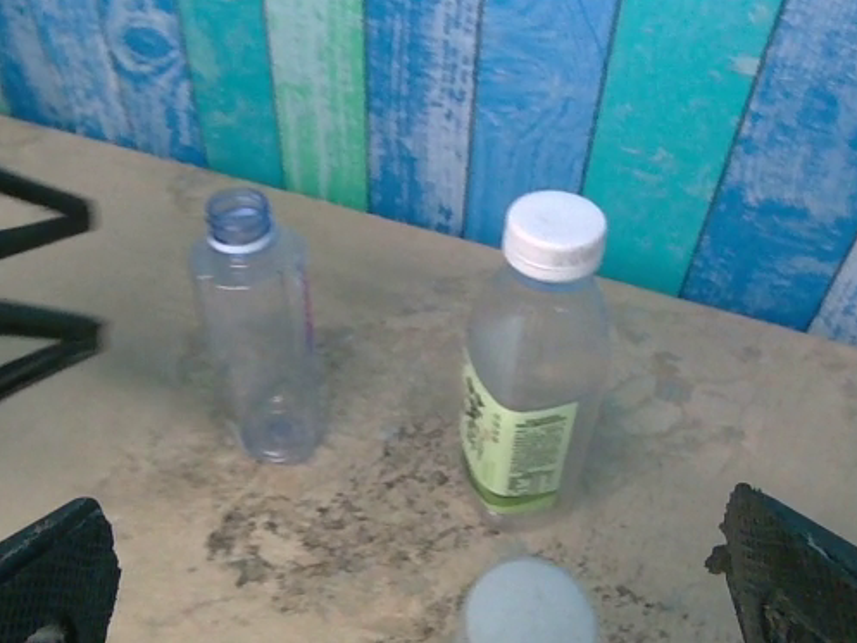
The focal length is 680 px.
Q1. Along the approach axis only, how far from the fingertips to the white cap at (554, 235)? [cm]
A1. 17.6 centimetres

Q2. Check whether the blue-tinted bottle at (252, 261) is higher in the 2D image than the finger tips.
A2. yes

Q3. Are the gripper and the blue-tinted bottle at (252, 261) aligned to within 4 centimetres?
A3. no

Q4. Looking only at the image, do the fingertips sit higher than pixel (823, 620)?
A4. yes

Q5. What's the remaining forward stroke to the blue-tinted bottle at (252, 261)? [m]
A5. 0.218 metres

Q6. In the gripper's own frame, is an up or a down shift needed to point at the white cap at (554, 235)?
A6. down

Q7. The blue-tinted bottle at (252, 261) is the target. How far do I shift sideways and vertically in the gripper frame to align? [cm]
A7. left: 7.7 centimetres, down: 5.7 centimetres

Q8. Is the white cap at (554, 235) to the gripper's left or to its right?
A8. right

